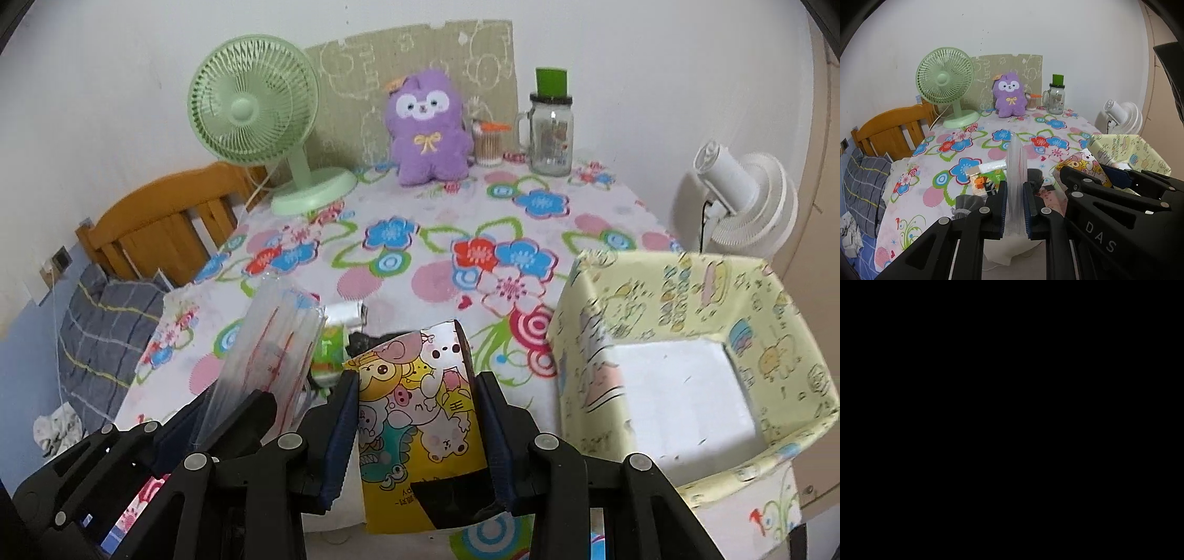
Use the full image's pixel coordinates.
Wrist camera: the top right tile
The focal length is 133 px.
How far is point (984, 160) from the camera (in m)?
0.333
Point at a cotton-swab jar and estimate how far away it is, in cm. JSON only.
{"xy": [1032, 102], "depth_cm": 59.7}
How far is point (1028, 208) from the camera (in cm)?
7.7
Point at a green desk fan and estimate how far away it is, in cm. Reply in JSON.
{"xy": [945, 84], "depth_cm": 35.5}
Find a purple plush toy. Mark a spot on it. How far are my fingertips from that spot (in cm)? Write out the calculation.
Where the fingertips would meet: pixel (1013, 185), depth ~ 13.1 cm
Purple plush toy: pixel (1011, 95), depth ~ 52.5 cm
Ahead = object depth - fingertip depth = 52.5 - 13.1 = 39.4 cm
Right of the fingertips ~ -0.9 cm
Down from the fingertips ~ -26.8 cm
Straight-line distance = sqrt(ahead**2 + right**2 + down**2) = sqrt(39.4**2 + (-0.9)**2 + (-26.8)**2) = 47.7 cm
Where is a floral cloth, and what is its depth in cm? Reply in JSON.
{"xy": [990, 137], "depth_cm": 42.4}
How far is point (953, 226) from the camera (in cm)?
6.2
